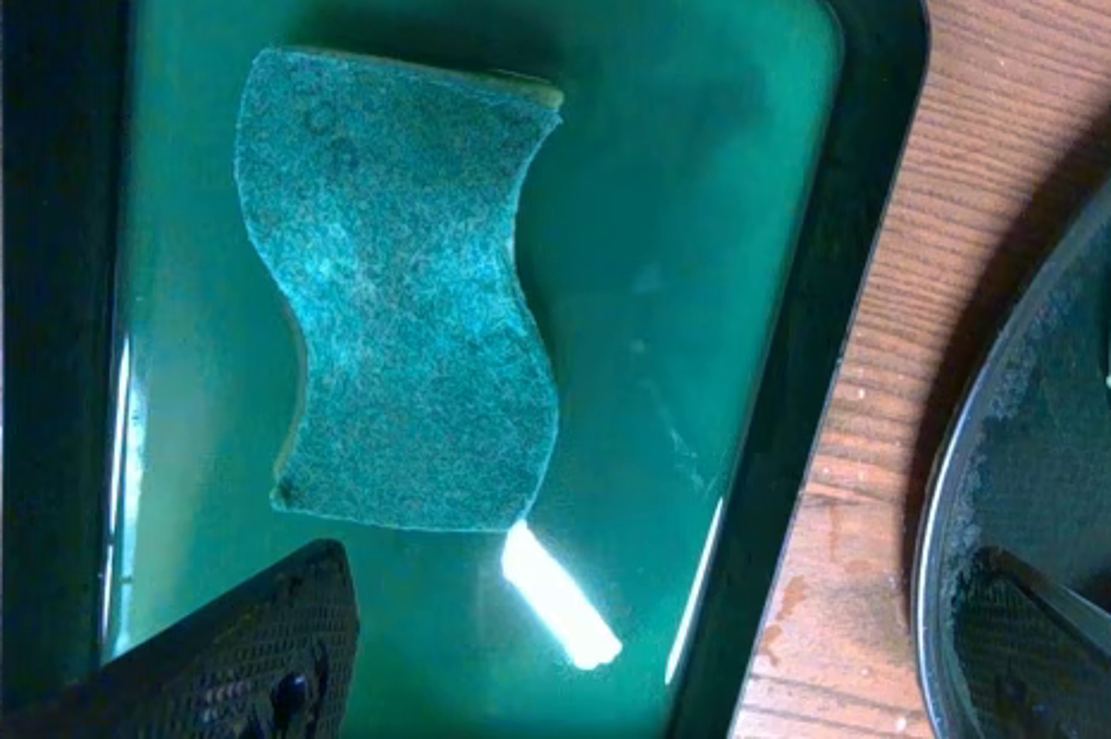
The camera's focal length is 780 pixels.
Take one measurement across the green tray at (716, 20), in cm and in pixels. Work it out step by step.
Actual size ≈ 19.0 cm
Edge pixels: (3, 308), (852, 308)
Size in pixels = 852 − 3 = 849 px
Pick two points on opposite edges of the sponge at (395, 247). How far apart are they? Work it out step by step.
Actual size ≈ 11.5 cm
Edge pixels: (394, 527), (397, 62)
Size in pixels = √((397 − 394)² + (527 − 62)²) = 465 px
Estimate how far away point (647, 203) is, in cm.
21.2
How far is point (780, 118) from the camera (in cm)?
21.0
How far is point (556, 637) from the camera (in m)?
0.246
